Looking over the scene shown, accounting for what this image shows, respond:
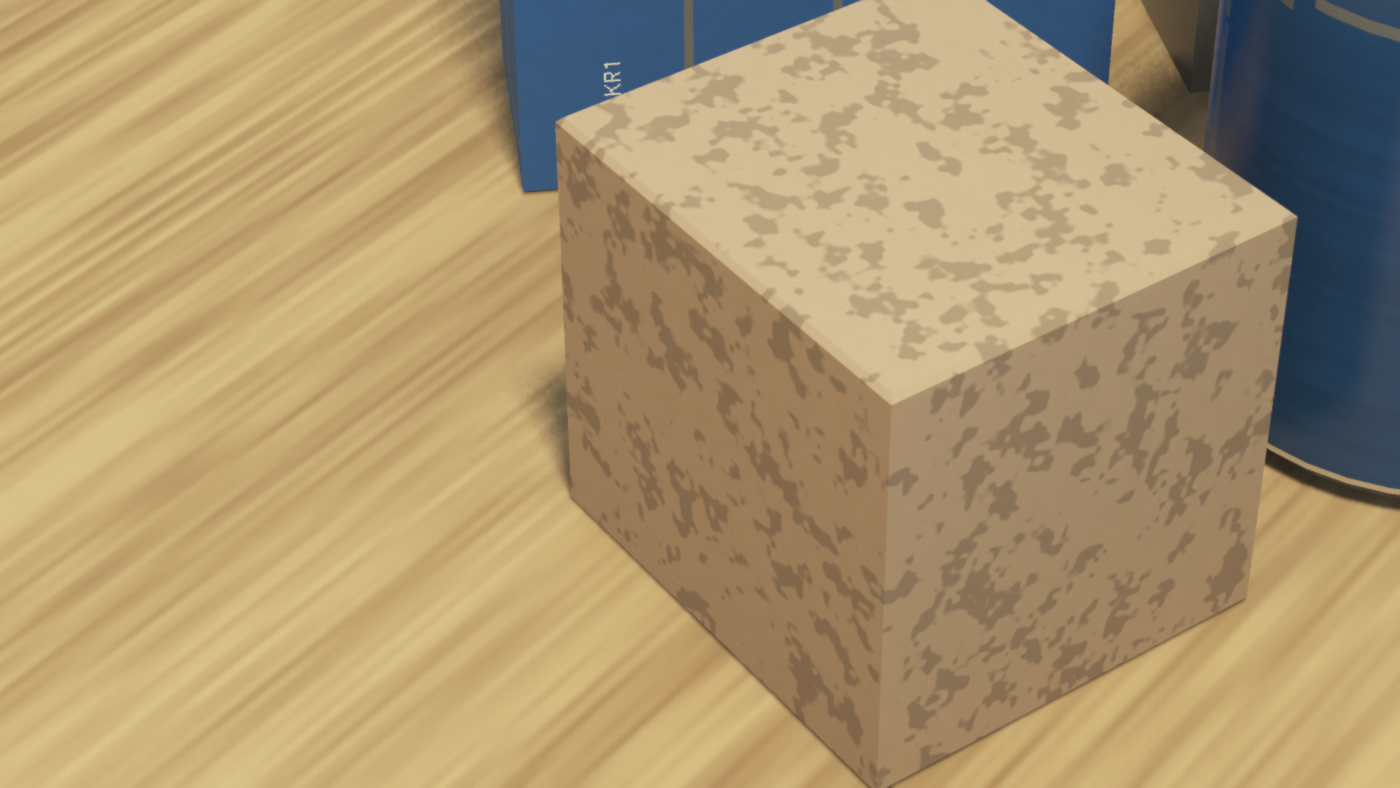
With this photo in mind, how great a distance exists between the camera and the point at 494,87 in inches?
20.48

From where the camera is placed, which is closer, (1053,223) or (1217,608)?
(1053,223)

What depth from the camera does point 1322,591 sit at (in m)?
0.43

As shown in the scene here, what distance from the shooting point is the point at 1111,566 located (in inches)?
15.85

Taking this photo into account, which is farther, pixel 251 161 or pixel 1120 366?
pixel 251 161

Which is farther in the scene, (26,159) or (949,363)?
(26,159)

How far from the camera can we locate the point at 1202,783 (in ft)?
1.31

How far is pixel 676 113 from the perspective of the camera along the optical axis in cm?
40.3

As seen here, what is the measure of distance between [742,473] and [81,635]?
3.60 inches

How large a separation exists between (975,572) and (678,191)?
0.06 metres

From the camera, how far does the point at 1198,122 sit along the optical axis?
511mm

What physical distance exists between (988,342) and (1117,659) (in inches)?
2.56

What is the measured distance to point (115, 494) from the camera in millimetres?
444

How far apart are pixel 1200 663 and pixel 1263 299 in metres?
0.05

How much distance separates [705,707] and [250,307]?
0.349 feet

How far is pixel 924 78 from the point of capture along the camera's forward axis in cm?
40.9

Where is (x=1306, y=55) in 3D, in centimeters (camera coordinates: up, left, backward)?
(4.2, -7.5, -40.5)

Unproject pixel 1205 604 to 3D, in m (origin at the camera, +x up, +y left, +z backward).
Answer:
(-0.027, -0.065, -0.420)

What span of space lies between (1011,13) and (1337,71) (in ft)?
0.30

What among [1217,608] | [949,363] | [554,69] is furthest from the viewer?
[554,69]

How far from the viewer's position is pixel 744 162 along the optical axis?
15.54 inches

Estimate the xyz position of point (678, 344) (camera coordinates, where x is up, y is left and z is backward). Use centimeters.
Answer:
(0.6, 0.3, -39.8)

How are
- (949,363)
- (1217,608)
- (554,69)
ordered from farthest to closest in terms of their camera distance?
(554,69) > (1217,608) > (949,363)
